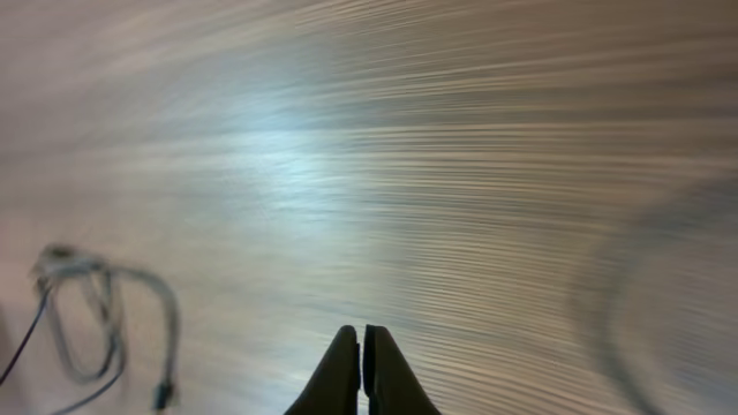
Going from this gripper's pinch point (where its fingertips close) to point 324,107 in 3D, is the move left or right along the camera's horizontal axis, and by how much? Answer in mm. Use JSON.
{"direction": "left", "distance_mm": 22}

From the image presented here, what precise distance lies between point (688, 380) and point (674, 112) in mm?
99

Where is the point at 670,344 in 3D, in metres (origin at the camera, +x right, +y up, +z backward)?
(0.115, -0.052, -0.139)

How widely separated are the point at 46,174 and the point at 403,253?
34.1cm

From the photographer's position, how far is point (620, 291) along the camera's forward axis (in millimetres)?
145

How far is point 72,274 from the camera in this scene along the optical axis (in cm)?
32.3

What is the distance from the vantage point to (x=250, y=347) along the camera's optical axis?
0.23 m

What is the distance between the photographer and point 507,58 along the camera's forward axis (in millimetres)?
158

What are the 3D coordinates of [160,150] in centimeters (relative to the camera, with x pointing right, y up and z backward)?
(-14.3, 3.9, -26.1)

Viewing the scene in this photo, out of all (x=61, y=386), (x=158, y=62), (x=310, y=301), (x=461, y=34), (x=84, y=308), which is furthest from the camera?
(x=61, y=386)

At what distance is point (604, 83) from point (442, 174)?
0.07m

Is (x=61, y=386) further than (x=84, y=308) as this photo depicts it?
Yes

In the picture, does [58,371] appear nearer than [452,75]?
No

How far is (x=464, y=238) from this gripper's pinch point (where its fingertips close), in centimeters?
9.1

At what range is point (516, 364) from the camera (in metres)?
0.17

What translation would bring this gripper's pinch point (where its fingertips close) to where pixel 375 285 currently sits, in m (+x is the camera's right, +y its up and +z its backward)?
(0.005, -0.006, -0.098)

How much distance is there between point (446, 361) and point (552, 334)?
5.0 centimetres

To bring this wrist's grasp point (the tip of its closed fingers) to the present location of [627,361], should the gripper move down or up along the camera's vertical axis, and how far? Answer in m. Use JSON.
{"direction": "down", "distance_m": 0.026}

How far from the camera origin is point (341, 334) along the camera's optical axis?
0.281 ft

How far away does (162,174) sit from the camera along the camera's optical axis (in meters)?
0.26

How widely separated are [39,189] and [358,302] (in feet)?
1.09

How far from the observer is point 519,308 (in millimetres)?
162

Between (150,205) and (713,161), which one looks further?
(150,205)

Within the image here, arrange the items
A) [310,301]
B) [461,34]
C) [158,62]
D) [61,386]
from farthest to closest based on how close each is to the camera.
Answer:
1. [61,386]
2. [158,62]
3. [310,301]
4. [461,34]

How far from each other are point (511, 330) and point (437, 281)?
3.8 centimetres

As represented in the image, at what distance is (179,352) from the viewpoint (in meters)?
0.27

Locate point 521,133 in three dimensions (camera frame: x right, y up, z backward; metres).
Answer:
(0.066, 0.031, -0.157)
